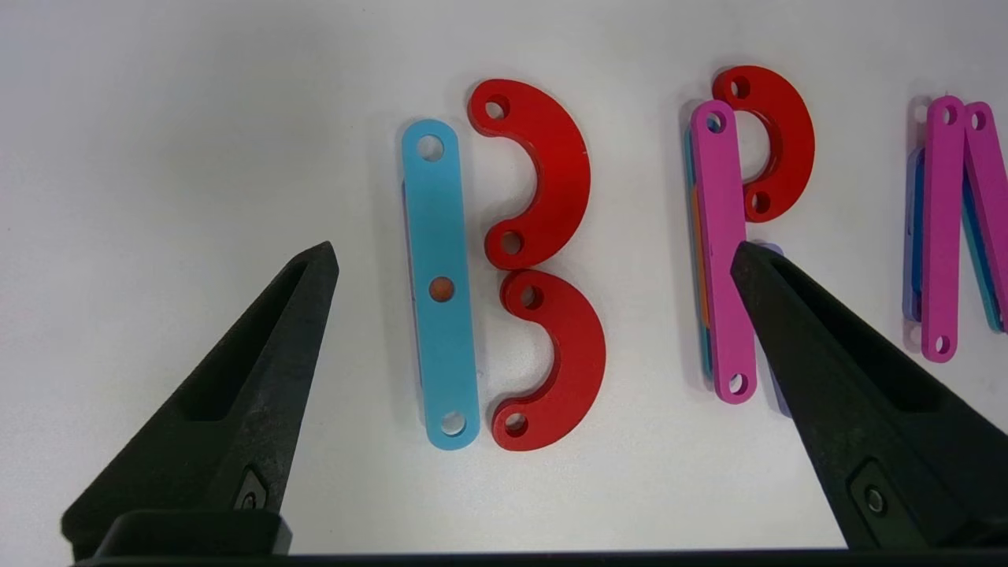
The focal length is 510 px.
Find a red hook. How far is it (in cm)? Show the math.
Position in the image: (754, 89)
Edge pixels: (750, 66), (789, 208)
Apparent span = sqrt((789 - 750)^2 + (208 - 66)^2) = 147 px
Real span: about 6.5 cm
Distance from the camera = focal length * real span / apparent span = 510 * 6.5 / 147 = 22.6 cm
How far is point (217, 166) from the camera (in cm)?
17.3
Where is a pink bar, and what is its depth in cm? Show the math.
Position in the image: (715, 144)
Edge pixels: (711, 101), (738, 402)
Apparent span = sqrt((738 - 711)^2 + (402 - 101)^2) = 302 px
Real span: about 13.0 cm
Distance from the camera = focal length * real span / apparent span = 510 * 13.0 / 302 = 22.0 cm
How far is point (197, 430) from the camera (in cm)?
7.0
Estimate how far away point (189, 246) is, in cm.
17.2
